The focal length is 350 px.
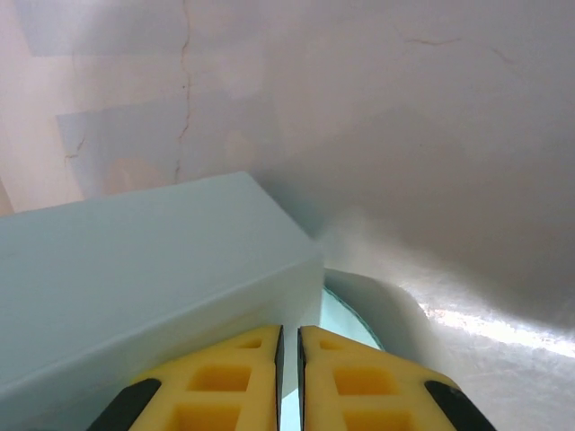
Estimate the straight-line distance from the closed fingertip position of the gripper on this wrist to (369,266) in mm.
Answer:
35

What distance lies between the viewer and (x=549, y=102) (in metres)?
0.07

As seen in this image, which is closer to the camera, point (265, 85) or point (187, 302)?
point (187, 302)

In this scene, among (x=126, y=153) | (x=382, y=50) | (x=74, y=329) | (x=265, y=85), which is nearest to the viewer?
(x=74, y=329)

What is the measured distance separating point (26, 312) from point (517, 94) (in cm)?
10.5

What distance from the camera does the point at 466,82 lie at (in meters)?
0.08

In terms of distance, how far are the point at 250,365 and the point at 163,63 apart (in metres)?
0.13

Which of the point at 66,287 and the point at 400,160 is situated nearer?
the point at 66,287

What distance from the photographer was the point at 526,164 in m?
0.07

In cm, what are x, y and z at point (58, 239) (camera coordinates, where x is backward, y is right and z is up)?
(-8.3, -5.4, -0.6)

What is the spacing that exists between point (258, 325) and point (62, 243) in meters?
0.05

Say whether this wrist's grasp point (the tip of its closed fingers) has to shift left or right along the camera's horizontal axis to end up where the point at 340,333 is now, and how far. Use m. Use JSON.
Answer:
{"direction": "right", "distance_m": 0.019}

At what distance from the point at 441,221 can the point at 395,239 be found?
15 mm

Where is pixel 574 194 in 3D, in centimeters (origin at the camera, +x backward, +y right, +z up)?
(-6.9, 5.7, 0.4)

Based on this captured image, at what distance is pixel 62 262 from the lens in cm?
7.7

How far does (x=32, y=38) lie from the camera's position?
0.839 ft

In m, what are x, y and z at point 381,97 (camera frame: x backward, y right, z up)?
(-0.090, 0.024, 0.030)

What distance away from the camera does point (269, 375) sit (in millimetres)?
65

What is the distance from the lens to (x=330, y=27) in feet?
0.31

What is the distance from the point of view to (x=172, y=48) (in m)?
0.14

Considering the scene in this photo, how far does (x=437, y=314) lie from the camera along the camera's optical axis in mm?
100

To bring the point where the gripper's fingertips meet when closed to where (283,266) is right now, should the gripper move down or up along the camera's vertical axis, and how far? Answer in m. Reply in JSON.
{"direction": "up", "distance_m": 0.021}

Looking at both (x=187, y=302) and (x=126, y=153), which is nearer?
(x=187, y=302)

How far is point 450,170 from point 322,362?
53 millimetres

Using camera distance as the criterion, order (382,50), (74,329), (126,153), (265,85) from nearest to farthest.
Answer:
(74,329) < (382,50) < (265,85) < (126,153)

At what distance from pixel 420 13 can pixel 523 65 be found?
0.02 m

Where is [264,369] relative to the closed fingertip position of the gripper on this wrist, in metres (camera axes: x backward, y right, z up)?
(0.027, -0.005, 0.004)
